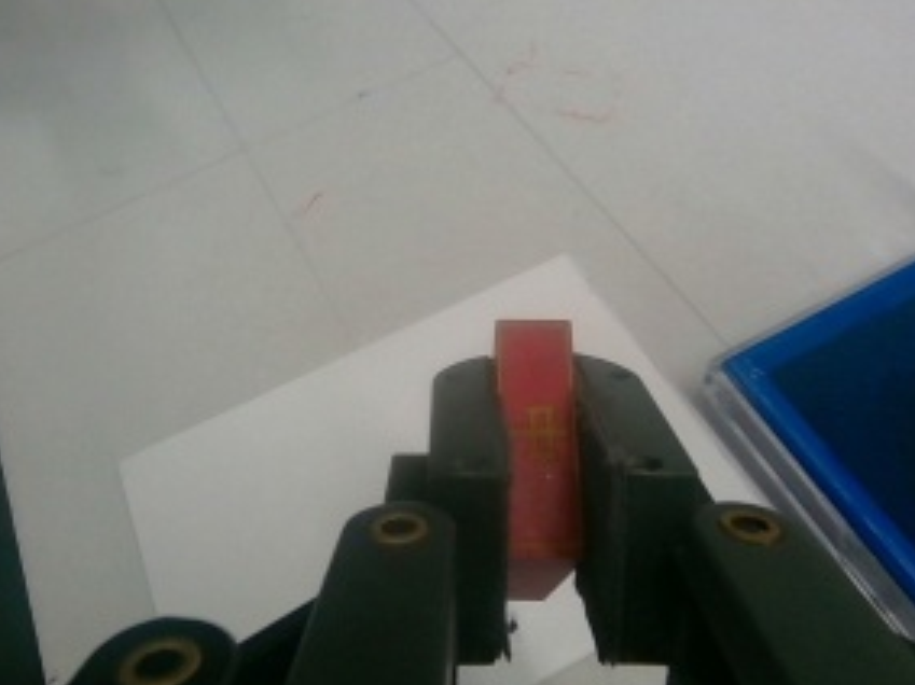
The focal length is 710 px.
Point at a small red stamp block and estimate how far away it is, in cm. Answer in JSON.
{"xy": [535, 453], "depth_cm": 9.2}
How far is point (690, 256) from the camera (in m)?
0.217
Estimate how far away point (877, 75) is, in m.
0.247
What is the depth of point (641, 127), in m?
0.246
